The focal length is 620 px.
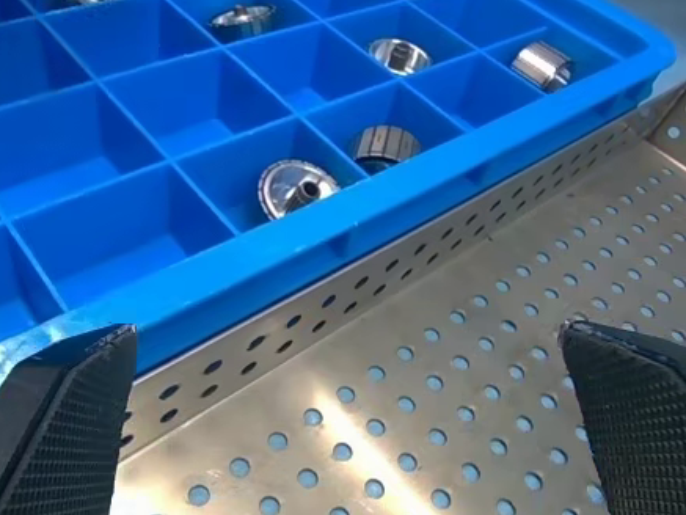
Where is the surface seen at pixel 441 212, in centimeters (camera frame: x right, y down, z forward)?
(3.7, -1.7, 23.8)

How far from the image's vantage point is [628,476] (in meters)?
0.087

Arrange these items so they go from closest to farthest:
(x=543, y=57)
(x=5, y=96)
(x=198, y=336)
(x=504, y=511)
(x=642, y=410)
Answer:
(x=642, y=410), (x=198, y=336), (x=504, y=511), (x=5, y=96), (x=543, y=57)

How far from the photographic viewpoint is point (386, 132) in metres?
0.283

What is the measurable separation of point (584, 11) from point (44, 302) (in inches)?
12.20

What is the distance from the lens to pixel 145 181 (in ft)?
0.699

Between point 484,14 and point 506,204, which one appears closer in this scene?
point 506,204

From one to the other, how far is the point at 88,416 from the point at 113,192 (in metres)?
0.145

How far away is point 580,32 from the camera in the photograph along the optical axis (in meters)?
0.347

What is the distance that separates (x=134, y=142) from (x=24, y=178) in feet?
0.162

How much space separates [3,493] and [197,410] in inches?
5.87

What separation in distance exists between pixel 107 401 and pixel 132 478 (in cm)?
11.8

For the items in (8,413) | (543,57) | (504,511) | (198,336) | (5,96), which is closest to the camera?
(8,413)

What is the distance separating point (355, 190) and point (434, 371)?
0.261ft

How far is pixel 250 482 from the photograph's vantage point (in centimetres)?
19.5

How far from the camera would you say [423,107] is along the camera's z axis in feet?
0.925

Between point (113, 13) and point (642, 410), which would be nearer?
point (642, 410)

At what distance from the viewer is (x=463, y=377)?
9.53 inches

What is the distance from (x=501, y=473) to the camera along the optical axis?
22.1 centimetres

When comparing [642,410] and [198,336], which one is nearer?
[642,410]

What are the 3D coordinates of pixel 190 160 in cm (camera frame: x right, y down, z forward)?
(-5.6, -3.5, 22.4)

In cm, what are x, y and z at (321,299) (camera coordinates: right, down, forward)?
(-0.8, 1.4, 20.7)

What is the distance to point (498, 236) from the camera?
0.296 m
